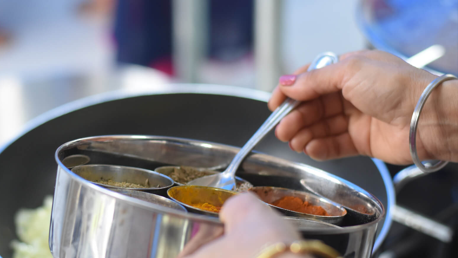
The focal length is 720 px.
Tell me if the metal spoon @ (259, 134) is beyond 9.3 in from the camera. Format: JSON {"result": true}
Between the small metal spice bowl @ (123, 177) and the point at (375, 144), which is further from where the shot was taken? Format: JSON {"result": "point at (375, 144)"}
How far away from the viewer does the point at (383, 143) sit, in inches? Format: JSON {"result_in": 21.4}
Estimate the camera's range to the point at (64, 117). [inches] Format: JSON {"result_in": 25.6}
